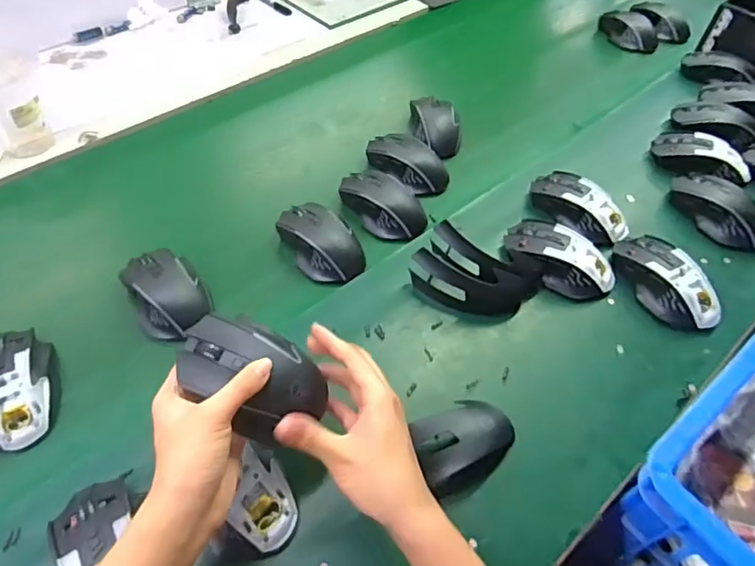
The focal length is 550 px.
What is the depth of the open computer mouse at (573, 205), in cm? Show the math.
Edges: (533, 180), (627, 236)
Physical size ≈ 13.0 cm
Apparent size = √((627 − 533)² + (236 − 180)²) = 109 px
Distance = focal length × physical size ÷ apparent size = 550 × 13.0 ÷ 109 = 65.6 cm
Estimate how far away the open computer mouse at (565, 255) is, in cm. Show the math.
Edges: (517, 222), (608, 295)
Physical size ≈ 12.7 cm
Apparent size = √((608 − 517)² + (295 − 222)²) = 117 px
Distance = focal length × physical size ÷ apparent size = 550 × 12.7 ÷ 117 = 59.7 cm
